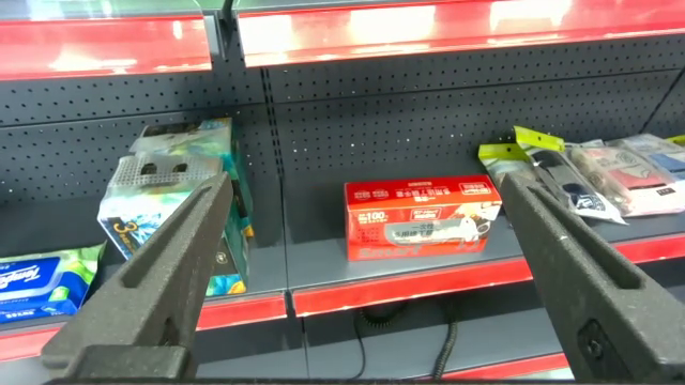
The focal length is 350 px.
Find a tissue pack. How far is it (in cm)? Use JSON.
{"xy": [155, 180], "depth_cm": 44.7}
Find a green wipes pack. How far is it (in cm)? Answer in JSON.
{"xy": [46, 278], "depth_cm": 56.3}
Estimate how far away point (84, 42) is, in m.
0.264
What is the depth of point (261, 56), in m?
0.279
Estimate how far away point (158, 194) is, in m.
0.433
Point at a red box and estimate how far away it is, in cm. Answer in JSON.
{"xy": [424, 217], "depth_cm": 54.2}
